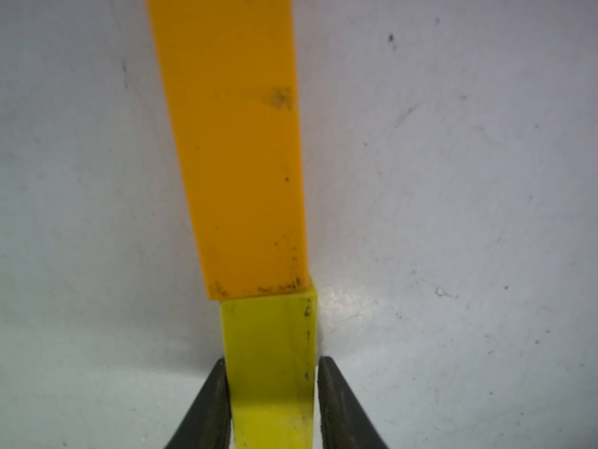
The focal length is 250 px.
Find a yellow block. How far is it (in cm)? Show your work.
Pixel: (268, 324)
Edges: (226, 368), (314, 368)
Span in pixels = 314 - 226 = 88 px
Physical span: about 2.7 cm
Depth = focal length * physical span / span in pixels = 250 * 2.7 / 88 = 7.7 cm
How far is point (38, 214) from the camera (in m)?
0.070
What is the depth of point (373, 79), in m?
0.064
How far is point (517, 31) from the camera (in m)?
0.063
